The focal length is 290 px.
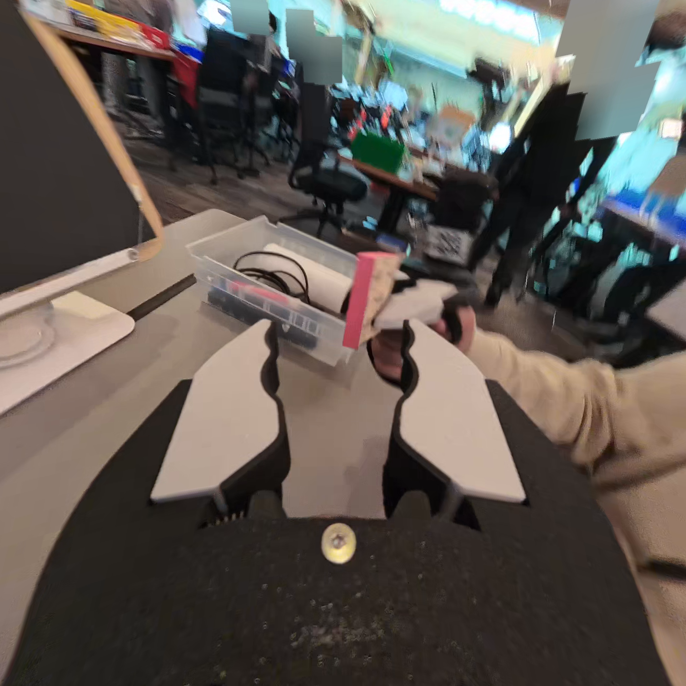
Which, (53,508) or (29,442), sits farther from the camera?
(29,442)

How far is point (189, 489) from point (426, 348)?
0.08 metres

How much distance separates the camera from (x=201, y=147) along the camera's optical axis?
9.483 ft

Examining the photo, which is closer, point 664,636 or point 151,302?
point 664,636

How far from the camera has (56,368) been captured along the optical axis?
0.35 meters

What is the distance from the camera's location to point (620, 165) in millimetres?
2876

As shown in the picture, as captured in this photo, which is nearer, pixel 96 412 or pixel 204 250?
pixel 96 412

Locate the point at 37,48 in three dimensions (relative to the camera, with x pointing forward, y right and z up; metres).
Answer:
(0.276, -0.293, 0.283)

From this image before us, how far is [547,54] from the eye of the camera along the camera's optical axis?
4133 millimetres

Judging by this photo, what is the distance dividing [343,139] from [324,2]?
449.0 centimetres

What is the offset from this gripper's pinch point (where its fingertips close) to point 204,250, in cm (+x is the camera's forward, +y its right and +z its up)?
(33.0, -22.6, 14.2)

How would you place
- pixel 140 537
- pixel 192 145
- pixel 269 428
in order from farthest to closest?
pixel 192 145 → pixel 269 428 → pixel 140 537

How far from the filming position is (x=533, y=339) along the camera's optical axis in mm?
2191

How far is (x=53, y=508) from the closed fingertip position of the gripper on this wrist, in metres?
0.33

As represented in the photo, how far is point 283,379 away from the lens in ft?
1.43

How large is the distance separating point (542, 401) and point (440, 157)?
2705mm

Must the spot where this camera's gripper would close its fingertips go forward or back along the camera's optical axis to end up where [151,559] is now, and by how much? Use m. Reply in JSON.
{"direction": "back", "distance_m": 0.093}

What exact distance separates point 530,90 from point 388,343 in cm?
571.8

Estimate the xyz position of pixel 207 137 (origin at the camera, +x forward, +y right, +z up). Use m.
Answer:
(2.456, -1.154, 1.752)

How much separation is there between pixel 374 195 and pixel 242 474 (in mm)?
4412

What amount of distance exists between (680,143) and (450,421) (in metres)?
2.80

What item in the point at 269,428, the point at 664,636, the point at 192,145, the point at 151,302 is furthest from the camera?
the point at 192,145

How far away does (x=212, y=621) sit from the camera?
0.134 ft

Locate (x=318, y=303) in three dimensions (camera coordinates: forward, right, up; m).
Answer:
(0.561, -0.048, 0.076)

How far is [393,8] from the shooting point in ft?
14.41

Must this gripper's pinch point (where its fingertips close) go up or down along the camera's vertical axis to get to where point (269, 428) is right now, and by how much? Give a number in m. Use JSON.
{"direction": "down", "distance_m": 0.032}

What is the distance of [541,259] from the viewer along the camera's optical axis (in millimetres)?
3199
